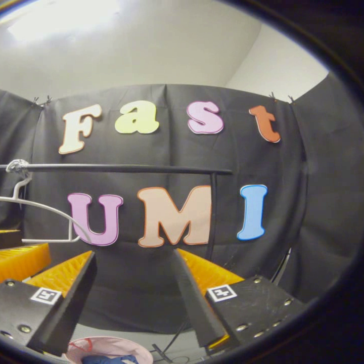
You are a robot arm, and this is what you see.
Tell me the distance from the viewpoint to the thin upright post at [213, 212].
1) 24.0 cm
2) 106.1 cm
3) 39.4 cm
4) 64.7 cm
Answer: 3) 39.4 cm
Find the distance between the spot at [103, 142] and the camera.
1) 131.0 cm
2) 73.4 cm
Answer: 2) 73.4 cm
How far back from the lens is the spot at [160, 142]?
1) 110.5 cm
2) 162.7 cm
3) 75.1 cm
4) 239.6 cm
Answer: 3) 75.1 cm
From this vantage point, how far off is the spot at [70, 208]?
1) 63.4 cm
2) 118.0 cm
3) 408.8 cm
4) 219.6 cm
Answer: 1) 63.4 cm
